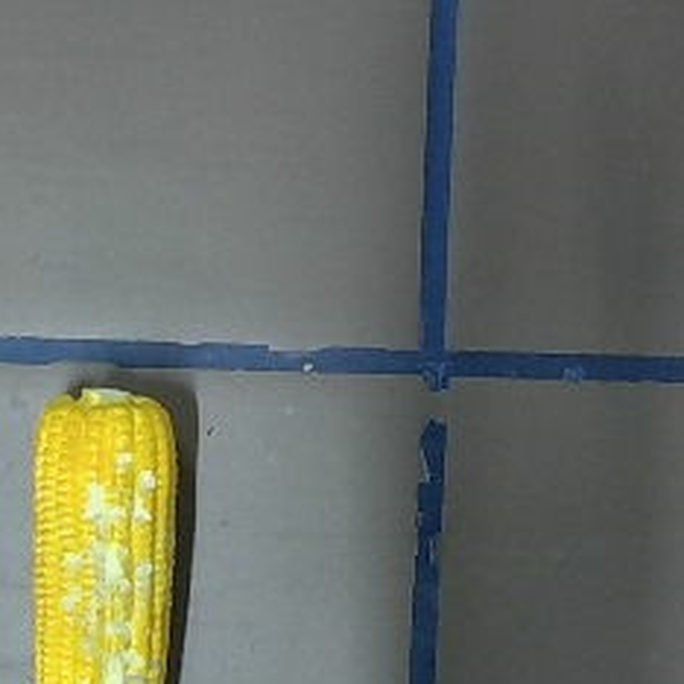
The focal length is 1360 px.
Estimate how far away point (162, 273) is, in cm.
51.0
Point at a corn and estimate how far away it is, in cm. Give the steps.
Location: (106, 442)
Edges: (36, 631), (168, 631)
Apparent size = 168 - 36 = 132 px
True size ≈ 4.7 cm
Depth = focal length × true size / apparent size = 1360 × 4.7 / 132 = 48.4 cm
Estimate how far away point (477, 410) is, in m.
0.52
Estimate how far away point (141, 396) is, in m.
0.52
